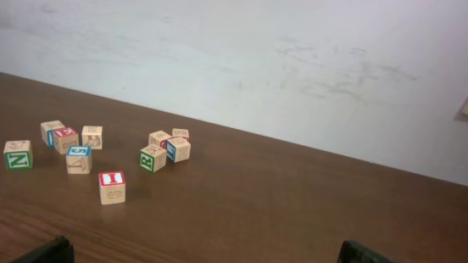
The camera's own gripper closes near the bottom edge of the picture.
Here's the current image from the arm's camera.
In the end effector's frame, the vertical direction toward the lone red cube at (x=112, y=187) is down.
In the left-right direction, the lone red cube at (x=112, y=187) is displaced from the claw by 4.6 in left.
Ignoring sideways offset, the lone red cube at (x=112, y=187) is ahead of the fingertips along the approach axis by 8.7 in.
